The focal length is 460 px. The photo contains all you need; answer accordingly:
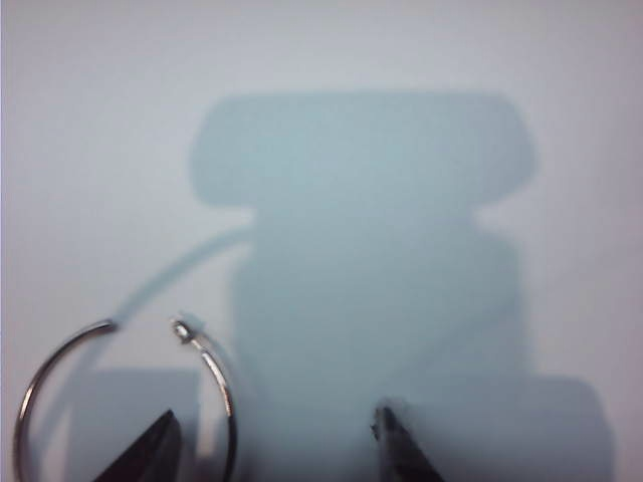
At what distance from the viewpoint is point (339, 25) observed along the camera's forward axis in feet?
0.352

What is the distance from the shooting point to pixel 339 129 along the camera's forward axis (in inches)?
4.15

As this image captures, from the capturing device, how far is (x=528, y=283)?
100 millimetres

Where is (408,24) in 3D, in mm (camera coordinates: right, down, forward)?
(19, -50, 107)

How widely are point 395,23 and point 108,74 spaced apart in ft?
0.226

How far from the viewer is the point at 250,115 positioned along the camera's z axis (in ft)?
0.351

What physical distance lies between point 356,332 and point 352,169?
0.122ft

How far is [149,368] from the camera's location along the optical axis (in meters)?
0.103

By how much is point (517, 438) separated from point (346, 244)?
2.18 inches

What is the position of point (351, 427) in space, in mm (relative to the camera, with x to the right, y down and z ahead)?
(5, 41, 100)

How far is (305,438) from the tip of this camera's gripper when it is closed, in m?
0.009

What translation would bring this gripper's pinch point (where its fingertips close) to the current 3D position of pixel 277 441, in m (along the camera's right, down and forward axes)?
(-0.002, 0.007, 0.005)

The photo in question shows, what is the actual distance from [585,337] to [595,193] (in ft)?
0.104

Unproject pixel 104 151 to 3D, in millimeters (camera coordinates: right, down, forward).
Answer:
(-52, -21, 108)

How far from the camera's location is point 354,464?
99 millimetres

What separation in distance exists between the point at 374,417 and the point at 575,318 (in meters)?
0.048

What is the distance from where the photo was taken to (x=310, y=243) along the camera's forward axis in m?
0.104

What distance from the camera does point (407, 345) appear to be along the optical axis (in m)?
0.101

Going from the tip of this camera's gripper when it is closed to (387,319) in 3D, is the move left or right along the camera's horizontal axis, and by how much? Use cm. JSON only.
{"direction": "right", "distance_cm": 2.2}

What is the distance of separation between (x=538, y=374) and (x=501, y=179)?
0.043 m

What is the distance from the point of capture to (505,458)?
0.321ft
